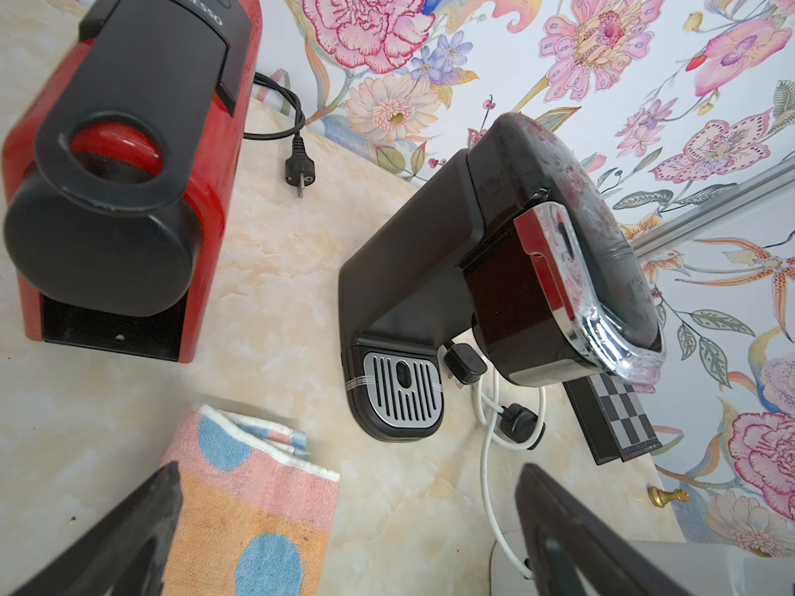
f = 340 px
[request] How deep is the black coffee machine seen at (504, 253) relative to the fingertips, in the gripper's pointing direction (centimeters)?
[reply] 15.7 cm
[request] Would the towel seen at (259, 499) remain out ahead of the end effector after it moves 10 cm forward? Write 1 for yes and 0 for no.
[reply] 0
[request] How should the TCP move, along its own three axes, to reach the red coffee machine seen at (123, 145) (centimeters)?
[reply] 7.7 cm left, 7.7 cm up and 6.1 cm forward
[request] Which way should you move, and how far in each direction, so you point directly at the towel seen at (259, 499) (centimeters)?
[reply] 6.1 cm left and 13.1 cm down
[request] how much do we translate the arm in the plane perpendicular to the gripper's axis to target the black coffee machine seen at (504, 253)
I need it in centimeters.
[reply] 10.4 cm right and 0.4 cm up
